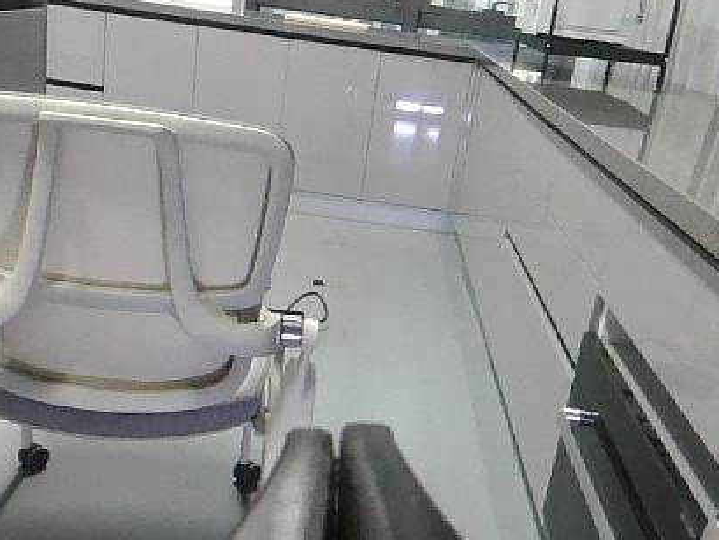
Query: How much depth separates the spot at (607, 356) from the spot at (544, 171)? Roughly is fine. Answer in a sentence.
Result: The spot at (544, 171) sits deeper in the scene than the spot at (607, 356), by 0.7 m.
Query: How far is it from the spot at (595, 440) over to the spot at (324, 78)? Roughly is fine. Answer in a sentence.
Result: The direct distance between the spot at (595, 440) and the spot at (324, 78) works out to 2.7 m.
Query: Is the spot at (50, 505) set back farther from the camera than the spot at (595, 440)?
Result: Yep
